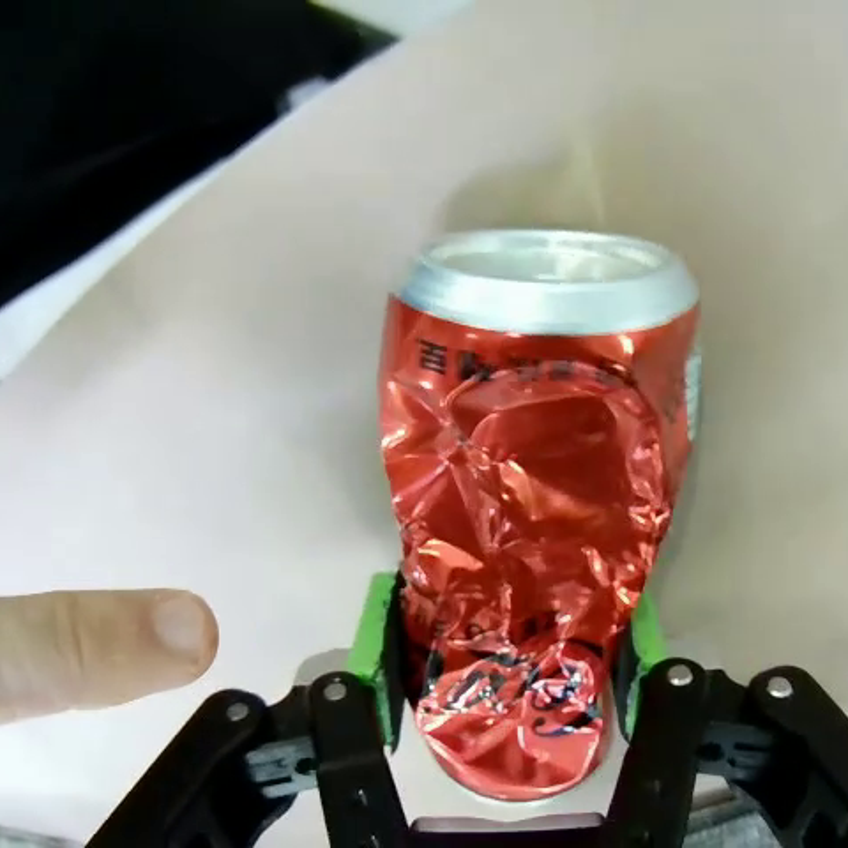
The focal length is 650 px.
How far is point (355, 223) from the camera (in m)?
0.128
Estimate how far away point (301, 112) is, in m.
0.118
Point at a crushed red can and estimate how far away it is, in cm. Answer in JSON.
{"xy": [539, 357], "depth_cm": 9.7}
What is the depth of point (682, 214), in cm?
11.8
